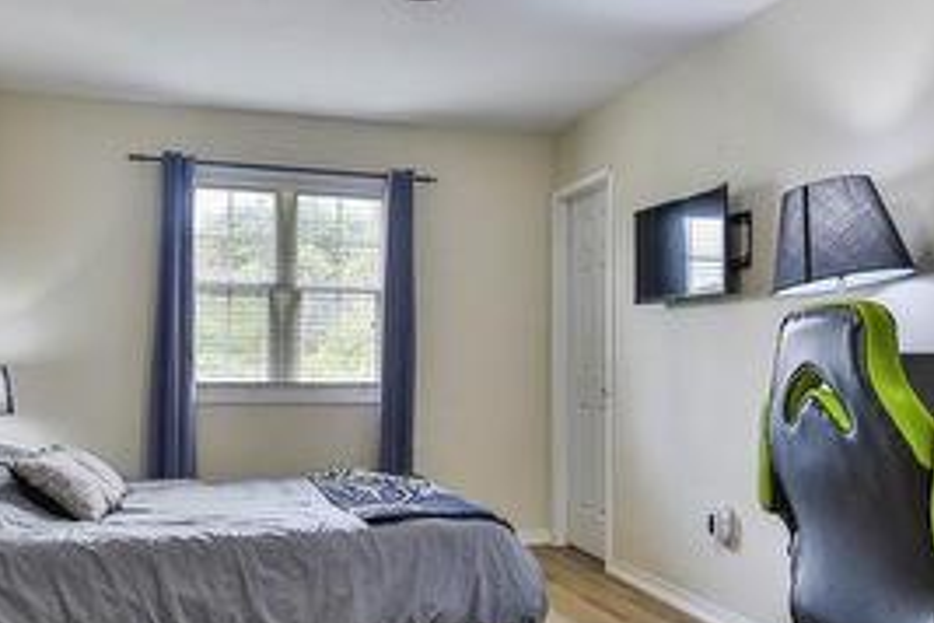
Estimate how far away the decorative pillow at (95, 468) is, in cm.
368.8
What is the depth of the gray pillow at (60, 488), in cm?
335.4
